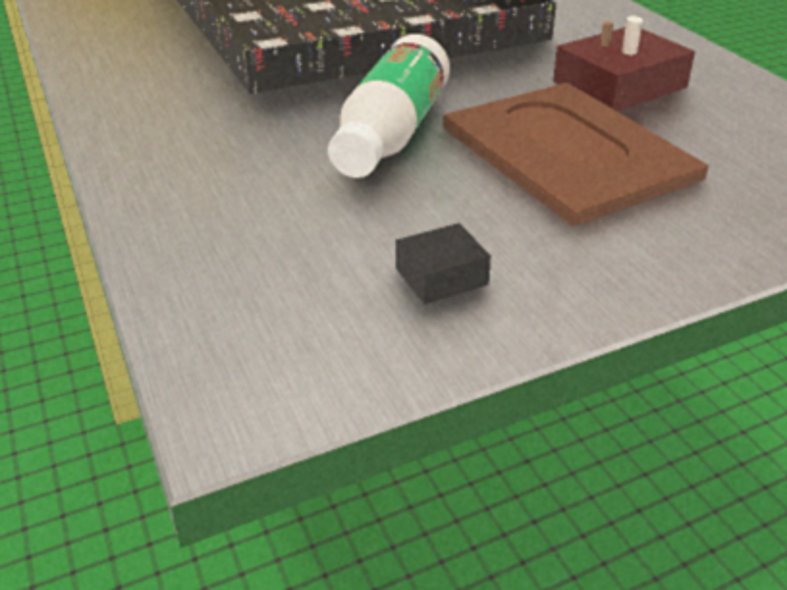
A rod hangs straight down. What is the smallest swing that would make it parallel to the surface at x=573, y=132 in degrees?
89°

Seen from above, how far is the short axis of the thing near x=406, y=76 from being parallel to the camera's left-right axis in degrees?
18°

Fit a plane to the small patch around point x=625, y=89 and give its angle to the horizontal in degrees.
89°

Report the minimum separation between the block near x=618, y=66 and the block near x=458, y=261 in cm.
20.8cm

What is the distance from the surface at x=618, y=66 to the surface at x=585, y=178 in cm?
13.3cm

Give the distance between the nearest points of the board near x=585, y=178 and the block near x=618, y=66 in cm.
0.8cm

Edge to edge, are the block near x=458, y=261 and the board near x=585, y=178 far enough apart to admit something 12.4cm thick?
No

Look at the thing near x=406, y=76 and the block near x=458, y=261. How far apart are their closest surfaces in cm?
7.4cm

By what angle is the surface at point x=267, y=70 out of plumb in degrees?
0°

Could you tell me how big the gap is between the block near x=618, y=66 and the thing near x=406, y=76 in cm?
8.8cm

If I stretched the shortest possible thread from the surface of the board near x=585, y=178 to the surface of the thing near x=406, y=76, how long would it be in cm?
1.0cm

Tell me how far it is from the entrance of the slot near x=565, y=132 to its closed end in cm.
0.4cm

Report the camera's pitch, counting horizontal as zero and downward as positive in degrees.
38°

